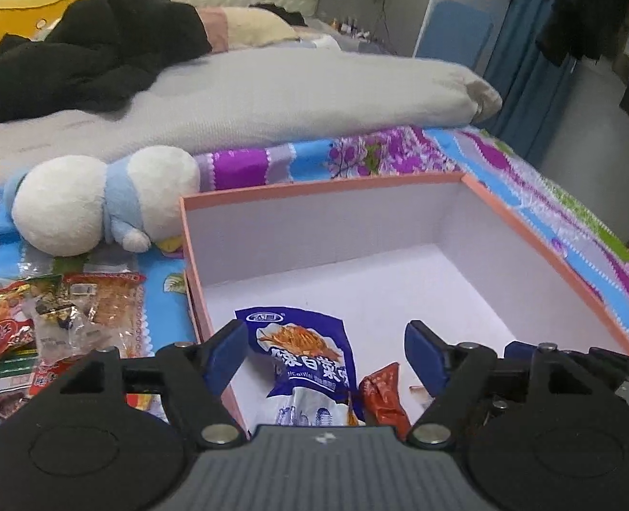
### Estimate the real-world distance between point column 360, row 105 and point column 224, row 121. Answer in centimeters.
27.6

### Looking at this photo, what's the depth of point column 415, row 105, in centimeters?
72.0

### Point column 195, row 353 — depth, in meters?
0.102

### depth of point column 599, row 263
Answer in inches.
20.1

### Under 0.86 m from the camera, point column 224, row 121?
Yes

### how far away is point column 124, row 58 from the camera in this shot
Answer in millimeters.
578

